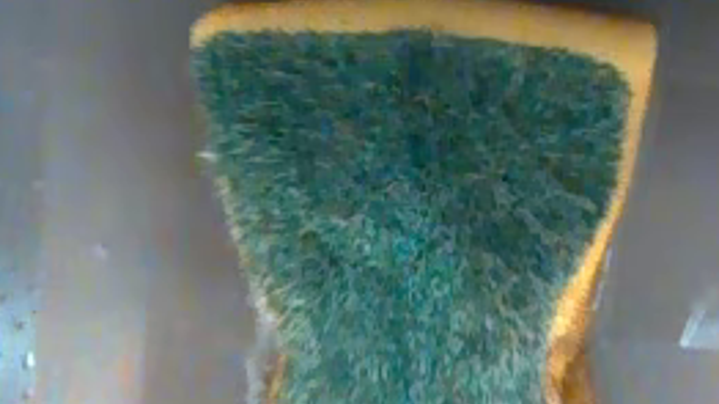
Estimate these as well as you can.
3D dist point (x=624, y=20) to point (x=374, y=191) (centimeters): 3.5
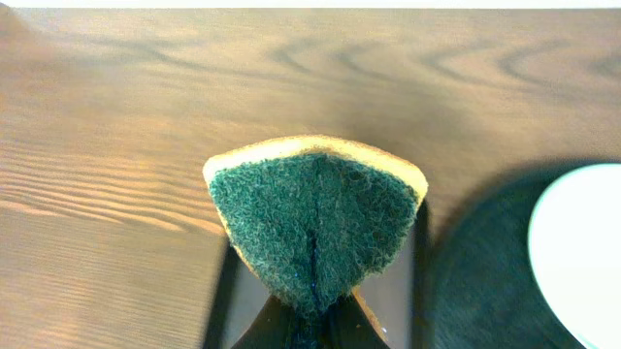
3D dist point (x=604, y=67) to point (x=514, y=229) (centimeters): 24.2
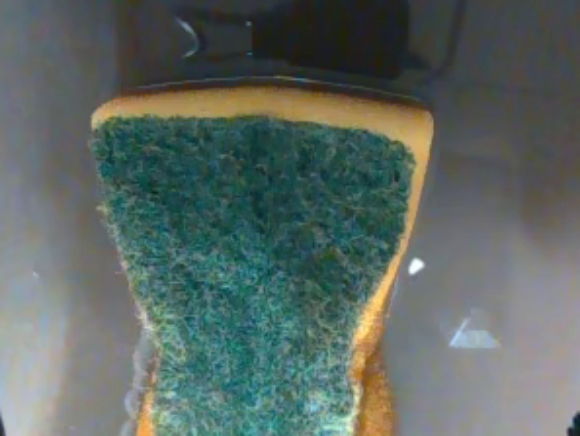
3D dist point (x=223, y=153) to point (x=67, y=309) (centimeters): 5.9
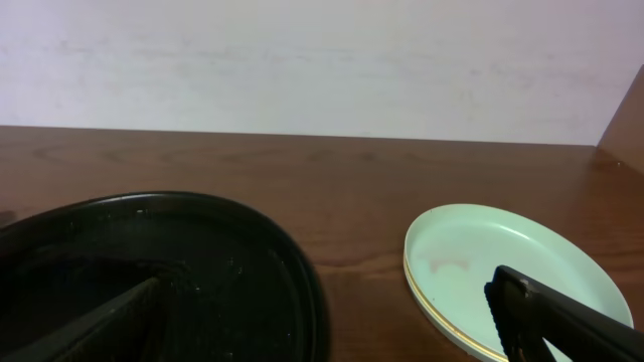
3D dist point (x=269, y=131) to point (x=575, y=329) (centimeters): 56.3
